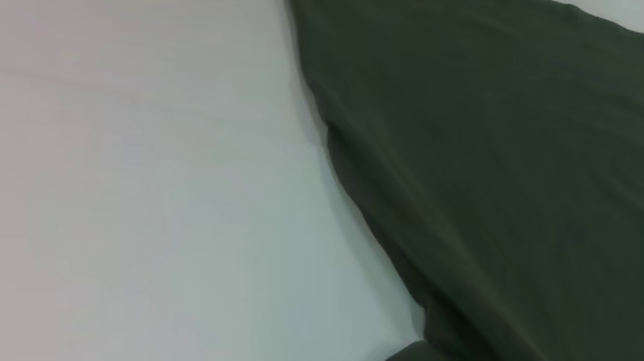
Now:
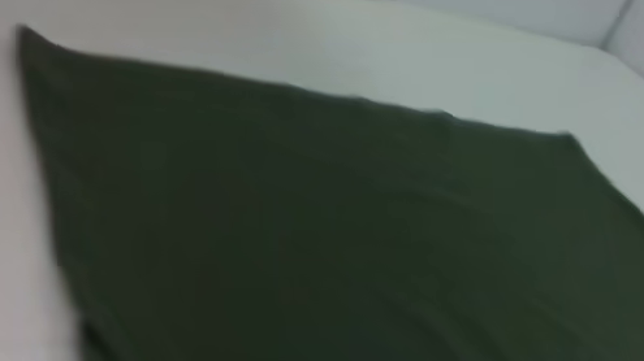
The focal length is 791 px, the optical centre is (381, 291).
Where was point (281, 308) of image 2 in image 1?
[504, 162]
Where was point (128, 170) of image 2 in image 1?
[363, 18]
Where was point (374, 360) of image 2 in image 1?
[591, 227]
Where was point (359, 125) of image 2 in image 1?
[573, 30]
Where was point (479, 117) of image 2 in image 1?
out of view
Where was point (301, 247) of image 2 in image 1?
[520, 117]
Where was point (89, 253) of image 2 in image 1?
[331, 75]
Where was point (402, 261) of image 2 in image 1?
[617, 152]
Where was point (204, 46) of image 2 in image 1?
out of view
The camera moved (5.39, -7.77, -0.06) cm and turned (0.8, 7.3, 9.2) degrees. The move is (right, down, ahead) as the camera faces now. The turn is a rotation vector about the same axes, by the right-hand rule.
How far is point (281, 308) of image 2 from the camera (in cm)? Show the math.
Same point in image 1: (504, 162)
Lens distortion: small
With the camera's turn undone = (504, 162) rotated by (-0.8, -7.3, -9.2) degrees = (382, 165)
Parallax in y = 165 - 308 = -143 px
Pixels from centre = 165 - 291 = -126 px
Depth = (focal length * move down - pixels from centre * move ahead) / parallax = (791 * (-7.77) - (-126) * (-0.06)) / (-143) = (-6146.07 - 7.56) / (-143) = -6153.63 / (-143) = 43.0 cm
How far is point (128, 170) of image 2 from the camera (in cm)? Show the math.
Same point in image 1: (363, 18)
Lens distortion: small
With the camera's turn undone = (363, 18) rotated by (-0.8, -7.3, -9.2) degrees = (219, 41)
Parallax in y = 41 - 170 = -129 px
Pixels from centre = 41 - 291 = -250 px
Depth = (focal length * move down - pixels from centre * move ahead) / parallax = (791 * (-7.77) - (-250) * (-0.06)) / (-129) = (-6146.07 - 15) / (-129) = -6161.07 / (-129) = 47.8 cm
